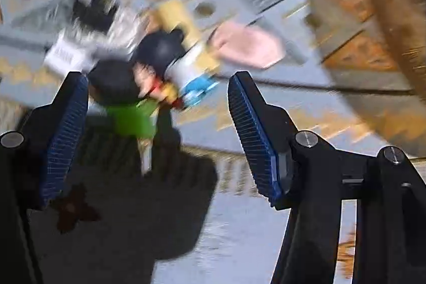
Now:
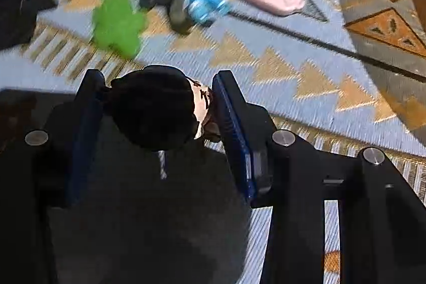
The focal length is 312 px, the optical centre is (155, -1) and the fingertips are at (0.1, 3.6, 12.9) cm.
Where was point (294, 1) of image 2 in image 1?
[274, 55]
